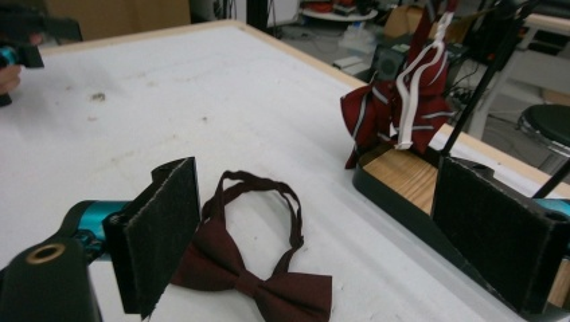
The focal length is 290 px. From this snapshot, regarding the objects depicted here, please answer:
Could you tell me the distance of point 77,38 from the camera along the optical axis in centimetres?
35.7

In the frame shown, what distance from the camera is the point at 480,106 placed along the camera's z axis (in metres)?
1.659

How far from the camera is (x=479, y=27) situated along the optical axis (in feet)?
7.601

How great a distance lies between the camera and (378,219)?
0.285 metres

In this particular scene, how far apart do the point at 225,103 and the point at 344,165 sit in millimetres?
194

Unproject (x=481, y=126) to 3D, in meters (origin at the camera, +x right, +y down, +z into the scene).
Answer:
(1.052, -0.180, 1.552)

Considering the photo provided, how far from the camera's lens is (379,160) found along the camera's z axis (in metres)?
0.336

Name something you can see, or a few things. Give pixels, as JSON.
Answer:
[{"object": "bow tie", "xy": [248, 269]}]

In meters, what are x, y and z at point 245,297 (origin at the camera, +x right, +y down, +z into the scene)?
(-0.030, 0.103, 0.218)

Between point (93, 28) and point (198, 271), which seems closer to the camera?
point (198, 271)

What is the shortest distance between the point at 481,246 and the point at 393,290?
0.178 meters

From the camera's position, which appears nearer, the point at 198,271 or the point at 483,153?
the point at 198,271

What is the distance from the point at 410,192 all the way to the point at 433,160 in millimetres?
59

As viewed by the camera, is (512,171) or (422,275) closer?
(422,275)

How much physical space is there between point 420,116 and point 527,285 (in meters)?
0.284

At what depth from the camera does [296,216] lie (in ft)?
0.858

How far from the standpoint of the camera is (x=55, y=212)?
10.16 inches

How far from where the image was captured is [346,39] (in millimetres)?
2505
